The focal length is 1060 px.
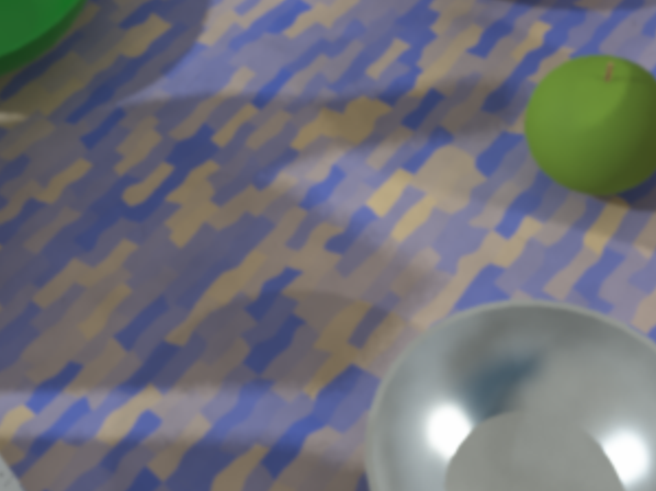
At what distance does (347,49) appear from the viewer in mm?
575

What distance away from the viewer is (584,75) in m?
0.47

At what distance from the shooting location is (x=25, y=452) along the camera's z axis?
452 mm

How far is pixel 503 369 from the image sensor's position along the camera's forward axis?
1.459 feet

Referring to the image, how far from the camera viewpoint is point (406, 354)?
0.42 metres

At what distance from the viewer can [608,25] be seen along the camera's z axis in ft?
1.88

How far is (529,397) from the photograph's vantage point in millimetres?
446
